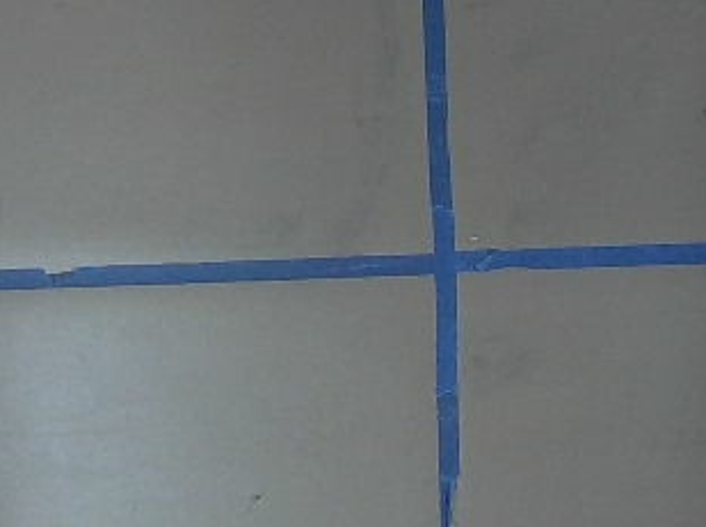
Prompt: Looking at this photo, what's the depth of the spot at pixel (583, 80)?
Response: Close to 494 mm.

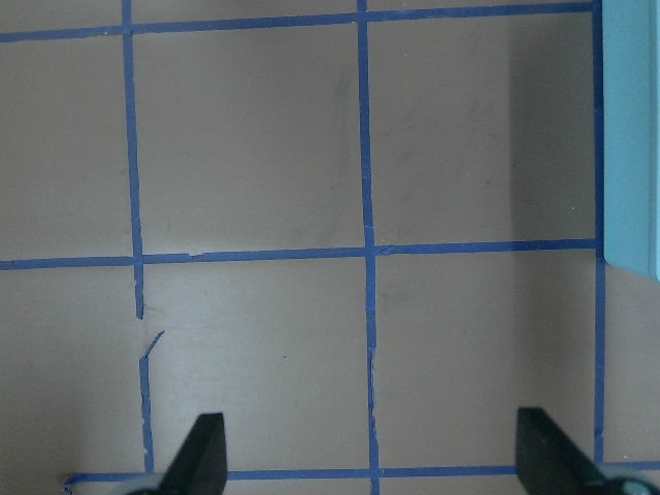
Prompt: Looking at this photo, what's the depth of the spot at pixel (443, 93)?
Response: Close to 492 mm.

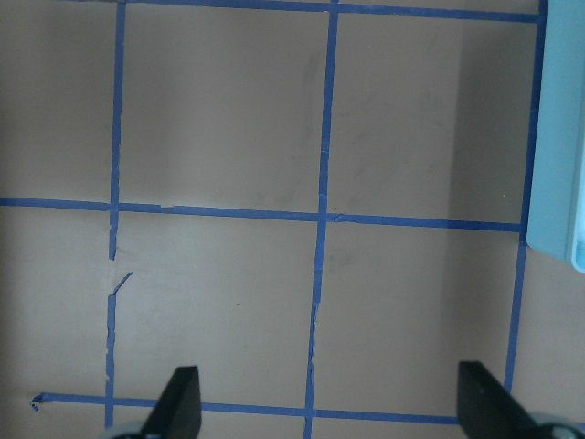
Prompt: Looking at this photo, what's the depth of the spot at pixel (239, 45)?
Response: Close to 488 mm.

